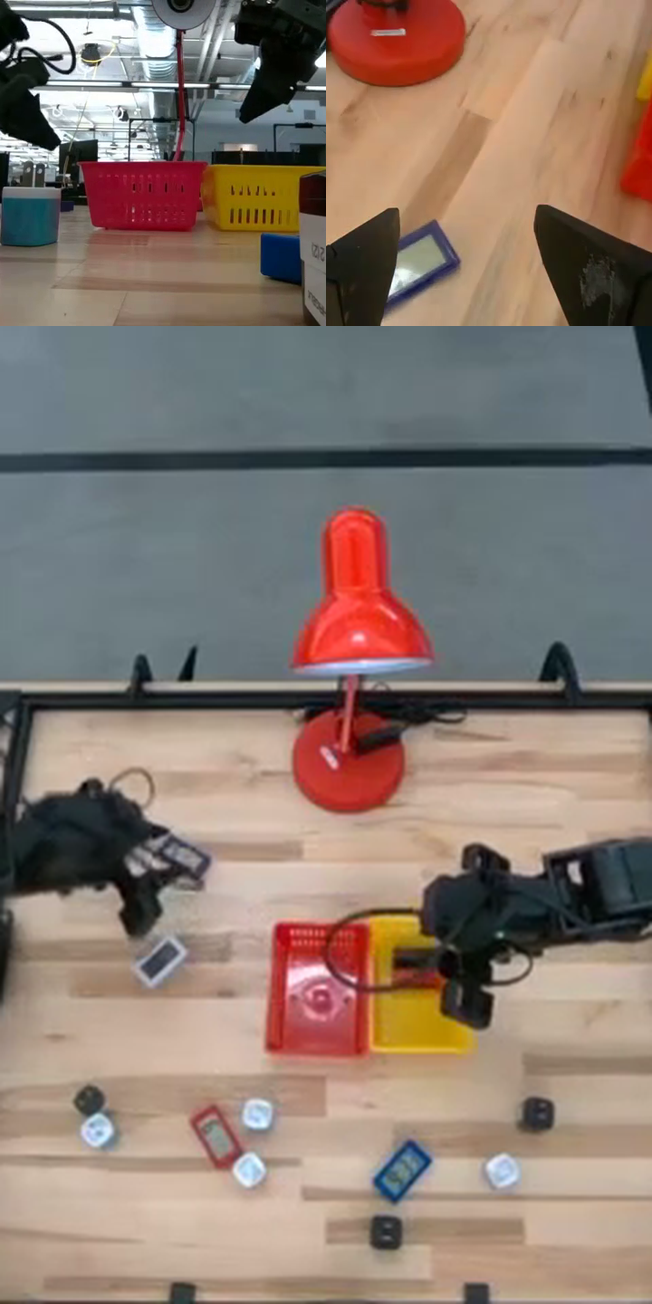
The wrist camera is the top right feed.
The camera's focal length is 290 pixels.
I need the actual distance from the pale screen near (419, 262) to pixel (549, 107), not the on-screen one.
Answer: Approx. 18.9 cm
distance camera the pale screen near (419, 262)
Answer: Approx. 18.5 cm
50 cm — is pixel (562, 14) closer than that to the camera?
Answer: Yep
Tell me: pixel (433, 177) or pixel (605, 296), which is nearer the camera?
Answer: Pixel (605, 296)
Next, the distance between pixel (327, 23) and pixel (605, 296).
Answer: Approx. 34.9 cm
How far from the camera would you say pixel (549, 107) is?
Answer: Approx. 29.2 cm
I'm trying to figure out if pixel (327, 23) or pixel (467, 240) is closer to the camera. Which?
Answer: Pixel (467, 240)
